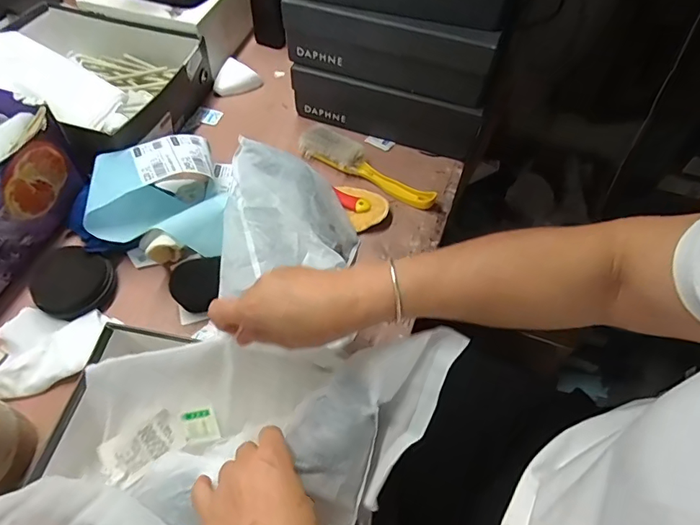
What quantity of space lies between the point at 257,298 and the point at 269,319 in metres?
0.019

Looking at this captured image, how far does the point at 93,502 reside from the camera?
1.176ft

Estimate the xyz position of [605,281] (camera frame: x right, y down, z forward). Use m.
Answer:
(0.183, 0.014, 0.337)

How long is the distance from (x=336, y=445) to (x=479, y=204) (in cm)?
80.8

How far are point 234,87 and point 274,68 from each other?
85 mm

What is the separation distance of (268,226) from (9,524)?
34.4 centimetres

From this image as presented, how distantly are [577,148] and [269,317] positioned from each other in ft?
3.350

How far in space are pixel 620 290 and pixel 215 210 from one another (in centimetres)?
45.5

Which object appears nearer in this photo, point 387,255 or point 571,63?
point 387,255

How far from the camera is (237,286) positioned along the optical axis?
52.3 cm

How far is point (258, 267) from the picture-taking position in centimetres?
52.7

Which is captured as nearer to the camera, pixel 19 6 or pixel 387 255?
pixel 387 255

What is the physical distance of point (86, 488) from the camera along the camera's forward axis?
364mm

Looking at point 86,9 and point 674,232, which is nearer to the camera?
point 674,232

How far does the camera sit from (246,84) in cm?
80.4

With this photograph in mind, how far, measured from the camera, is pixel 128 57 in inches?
31.06

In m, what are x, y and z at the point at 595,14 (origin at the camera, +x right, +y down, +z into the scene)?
(0.498, -0.504, 0.953)

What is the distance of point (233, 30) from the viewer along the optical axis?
0.874 metres

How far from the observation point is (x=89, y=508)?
0.355 m

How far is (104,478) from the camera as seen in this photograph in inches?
17.85

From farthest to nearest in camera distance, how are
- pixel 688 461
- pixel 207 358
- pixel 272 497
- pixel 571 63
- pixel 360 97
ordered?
1. pixel 571 63
2. pixel 360 97
3. pixel 207 358
4. pixel 272 497
5. pixel 688 461

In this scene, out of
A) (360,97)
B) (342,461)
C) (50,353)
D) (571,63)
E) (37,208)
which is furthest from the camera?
(571,63)

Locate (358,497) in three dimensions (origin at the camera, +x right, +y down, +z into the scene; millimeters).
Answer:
(7, 196, 385)
